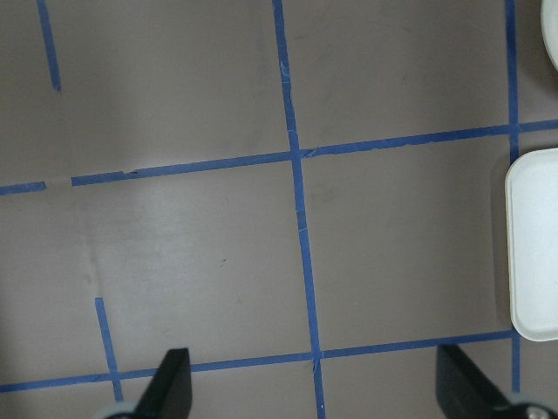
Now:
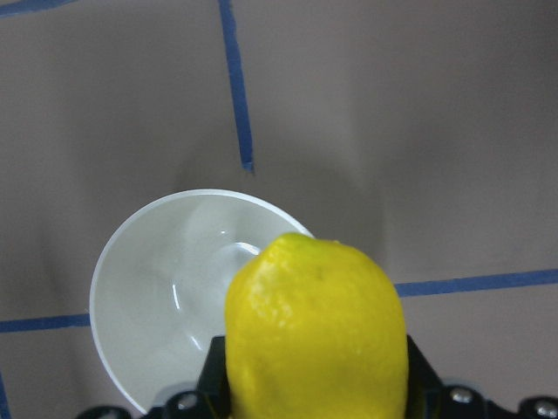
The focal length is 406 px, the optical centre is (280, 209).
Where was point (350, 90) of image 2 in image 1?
[120, 39]
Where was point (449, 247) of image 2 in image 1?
[188, 142]
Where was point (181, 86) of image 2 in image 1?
[10, 33]
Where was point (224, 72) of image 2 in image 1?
[38, 24]
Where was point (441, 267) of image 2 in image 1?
[184, 155]
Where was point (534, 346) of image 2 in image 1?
[243, 204]
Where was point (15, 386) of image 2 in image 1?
out of view
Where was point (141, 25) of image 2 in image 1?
out of view
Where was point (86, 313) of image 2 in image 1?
out of view
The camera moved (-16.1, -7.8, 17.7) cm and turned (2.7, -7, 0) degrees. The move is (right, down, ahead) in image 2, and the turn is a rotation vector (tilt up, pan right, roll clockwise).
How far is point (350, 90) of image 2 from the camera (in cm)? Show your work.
Match in image 1: (120, 39)
Lens distortion: small
Corrected for the turn = (120, 39) rotated by (-2.7, 7, 0) degrees = (177, 67)
Shift in x = 177 - 350 = -173 px
Pixels from centre = 177 - 280 = -103 px
Depth = (focal length × move right - pixels from centre × move ahead) / shift = (406 × (-16.1) - (-103) × 17.7) / (-173) = (-6536.6 - (-1823.1)) / (-173) = -4713.5 / (-173) = 27.2 cm
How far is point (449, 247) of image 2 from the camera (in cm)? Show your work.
Match in image 1: (188, 142)
Lens distortion: small
Corrected for the turn = (188, 142) rotated by (-2.7, 7, 0) degrees = (239, 163)
Shift in x = 239 - 449 = -210 px
Pixels from centre = 239 - 280 = -41 px
Depth = (focal length × move right - pixels from centre × move ahead) / shift = (406 × (-16.1) - (-41) × 17.7) / (-210) = (-6536.6 - (-725.7)) / (-210) = -5810.9 / (-210) = 27.7 cm
